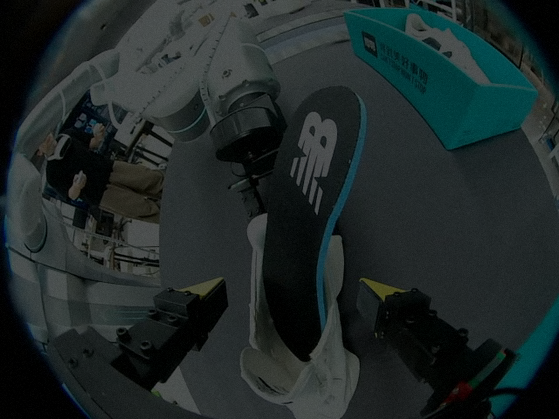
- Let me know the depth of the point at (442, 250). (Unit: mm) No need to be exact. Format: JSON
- {"value_mm": 174}
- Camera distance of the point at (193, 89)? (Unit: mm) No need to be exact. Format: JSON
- {"value_mm": 193}
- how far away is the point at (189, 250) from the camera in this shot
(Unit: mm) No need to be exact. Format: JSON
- {"value_mm": 335}
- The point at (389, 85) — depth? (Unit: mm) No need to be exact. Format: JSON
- {"value_mm": 265}
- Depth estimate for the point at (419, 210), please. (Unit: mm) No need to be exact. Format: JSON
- {"value_mm": 200}
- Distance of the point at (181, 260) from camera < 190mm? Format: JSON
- {"value": false}
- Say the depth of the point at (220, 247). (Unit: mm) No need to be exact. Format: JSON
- {"value_mm": 303}
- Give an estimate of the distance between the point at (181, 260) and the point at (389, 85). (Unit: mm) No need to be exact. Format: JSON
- {"value_mm": 574}
